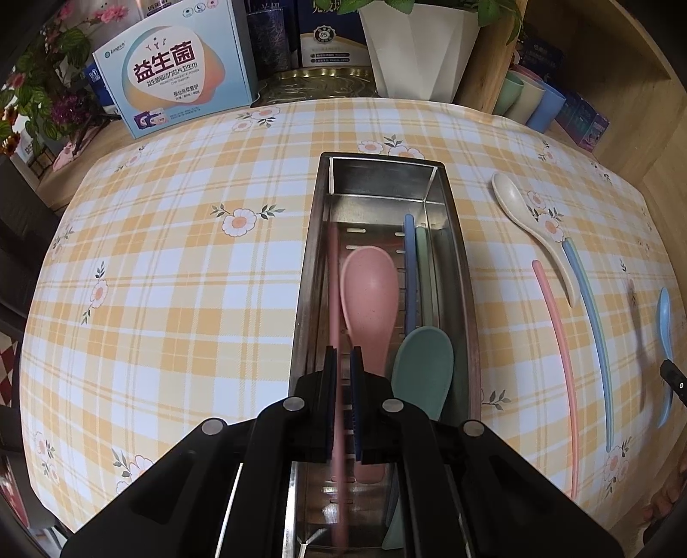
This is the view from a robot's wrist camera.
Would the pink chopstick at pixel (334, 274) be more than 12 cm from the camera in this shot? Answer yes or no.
Yes
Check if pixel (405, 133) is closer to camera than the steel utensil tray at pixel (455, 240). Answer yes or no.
No
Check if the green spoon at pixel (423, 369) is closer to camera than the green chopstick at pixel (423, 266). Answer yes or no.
Yes
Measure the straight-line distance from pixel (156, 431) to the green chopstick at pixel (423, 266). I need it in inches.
9 in
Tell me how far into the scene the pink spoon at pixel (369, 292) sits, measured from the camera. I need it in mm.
155 mm
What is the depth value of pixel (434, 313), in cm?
17 cm
